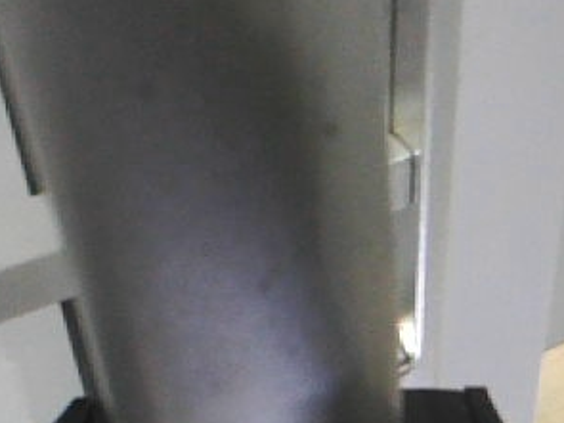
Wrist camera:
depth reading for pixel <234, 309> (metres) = 0.080
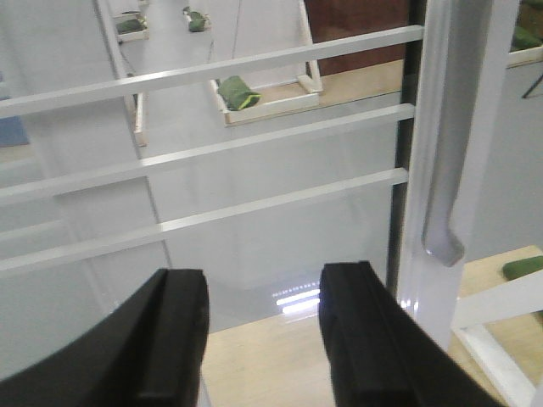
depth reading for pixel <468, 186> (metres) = 0.363
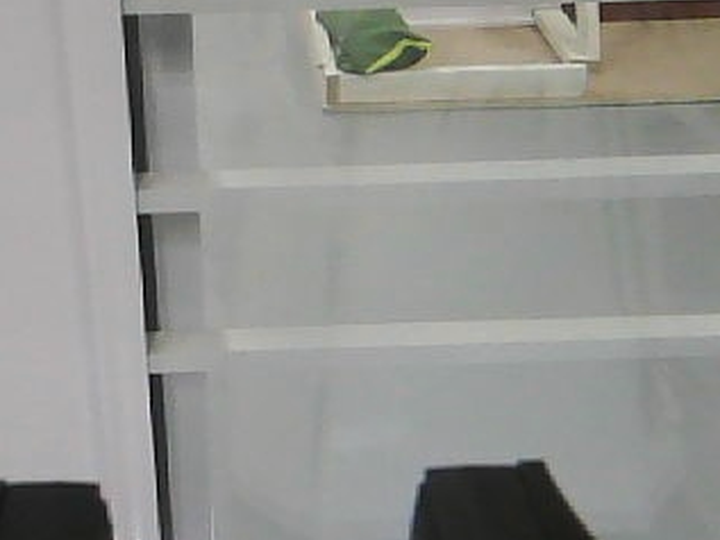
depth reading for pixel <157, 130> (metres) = 0.376
